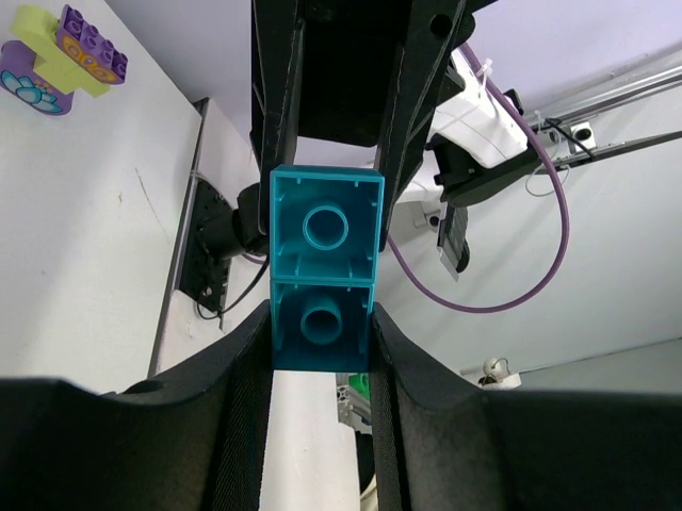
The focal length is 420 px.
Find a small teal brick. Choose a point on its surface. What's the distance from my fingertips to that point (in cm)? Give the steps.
Where the fingertips would meet: at (322, 307), depth ≈ 14.9 cm
Small teal brick: at (325, 208), depth ≈ 11.7 cm
Ahead = object depth - fingertip depth = 11.7 - 14.9 = -3.2 cm
Right of the fingertips ≈ 0.2 cm
Down from the fingertips ≈ -3.2 cm
Straight-line distance = sqrt(ahead^2 + right^2 + down^2) = sqrt((-3.2)^2 + 0.2^2 + (-3.2)^2) = 4.5 cm
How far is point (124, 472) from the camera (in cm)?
4.9
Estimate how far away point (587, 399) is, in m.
0.03
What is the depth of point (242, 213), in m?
0.54
